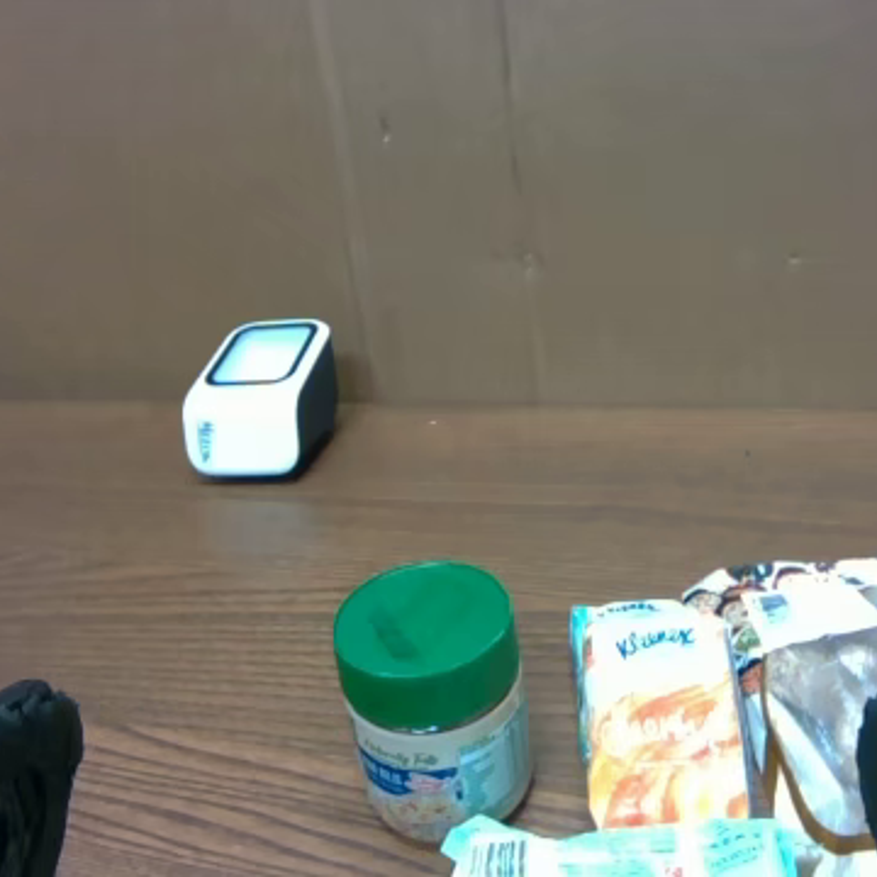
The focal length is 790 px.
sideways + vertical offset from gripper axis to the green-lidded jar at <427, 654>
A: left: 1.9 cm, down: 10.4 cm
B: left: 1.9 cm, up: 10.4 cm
A: left: 1.9 cm, down: 10.4 cm
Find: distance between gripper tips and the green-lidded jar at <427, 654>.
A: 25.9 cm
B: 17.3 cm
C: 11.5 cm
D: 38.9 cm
B: 17.3 cm
